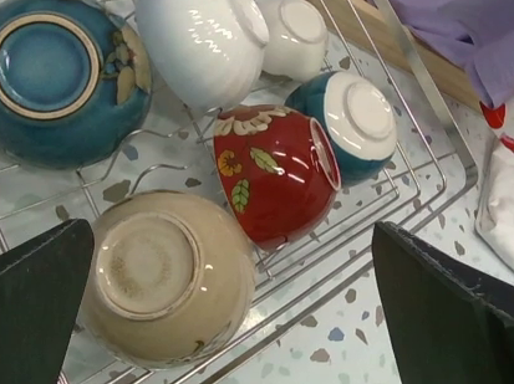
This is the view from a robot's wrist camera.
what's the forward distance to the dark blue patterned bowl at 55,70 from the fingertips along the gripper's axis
About 0.139 m.
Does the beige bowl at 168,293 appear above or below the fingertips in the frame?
Below.
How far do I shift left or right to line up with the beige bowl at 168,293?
Left: 0.040 m.
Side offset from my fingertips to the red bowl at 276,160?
Right: 0.022 m.
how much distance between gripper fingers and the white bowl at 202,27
About 0.224 m.
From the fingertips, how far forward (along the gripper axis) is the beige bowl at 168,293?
About 0.036 m.
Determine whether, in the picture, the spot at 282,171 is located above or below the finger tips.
Above.
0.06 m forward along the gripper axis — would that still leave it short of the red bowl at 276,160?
Yes.
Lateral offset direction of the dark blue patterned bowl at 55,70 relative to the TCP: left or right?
Left.
